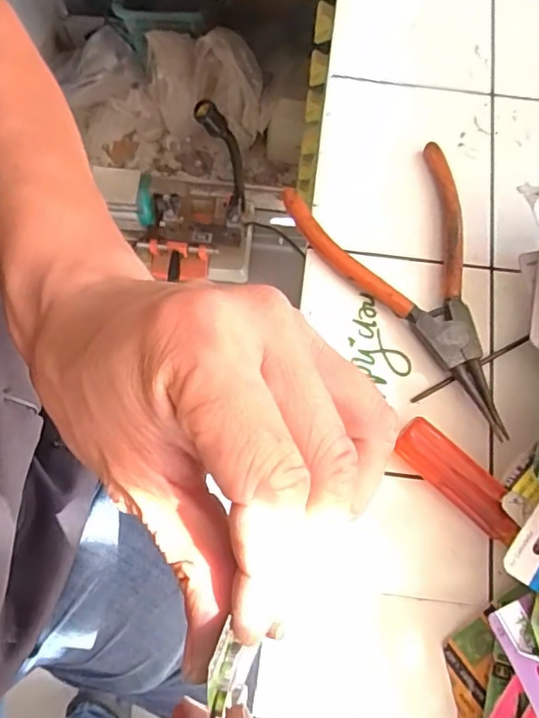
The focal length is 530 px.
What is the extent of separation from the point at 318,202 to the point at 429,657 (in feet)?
0.779

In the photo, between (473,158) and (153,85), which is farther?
(153,85)

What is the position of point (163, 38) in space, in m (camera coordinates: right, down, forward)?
(-0.176, -0.530, 0.884)

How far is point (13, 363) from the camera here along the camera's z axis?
0.279 meters

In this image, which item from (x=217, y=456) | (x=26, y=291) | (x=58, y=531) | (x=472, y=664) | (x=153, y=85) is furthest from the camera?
(x=153, y=85)

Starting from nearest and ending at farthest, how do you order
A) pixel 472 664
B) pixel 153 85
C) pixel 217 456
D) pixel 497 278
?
pixel 217 456, pixel 472 664, pixel 497 278, pixel 153 85

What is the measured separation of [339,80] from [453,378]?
19.8 centimetres

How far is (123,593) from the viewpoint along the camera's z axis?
0.377 metres

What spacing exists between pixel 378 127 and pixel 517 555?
24.4 cm

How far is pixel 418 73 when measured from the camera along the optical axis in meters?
0.331

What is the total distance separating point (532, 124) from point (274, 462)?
30.4 cm

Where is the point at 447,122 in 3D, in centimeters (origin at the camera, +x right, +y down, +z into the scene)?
(10.7, -14.2, 32.0)

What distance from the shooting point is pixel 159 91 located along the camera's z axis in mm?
946

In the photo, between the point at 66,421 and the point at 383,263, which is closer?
the point at 66,421

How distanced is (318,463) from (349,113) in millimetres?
262

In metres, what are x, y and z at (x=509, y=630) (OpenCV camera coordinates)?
(0.096, 0.108, 0.213)

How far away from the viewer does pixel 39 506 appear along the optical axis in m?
0.343

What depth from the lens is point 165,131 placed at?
1.072 m

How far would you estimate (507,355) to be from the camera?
278mm

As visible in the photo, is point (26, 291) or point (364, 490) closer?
point (364, 490)

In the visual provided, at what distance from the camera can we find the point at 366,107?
1.072 feet

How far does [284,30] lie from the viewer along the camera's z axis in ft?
3.149

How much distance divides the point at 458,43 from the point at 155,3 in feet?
2.662
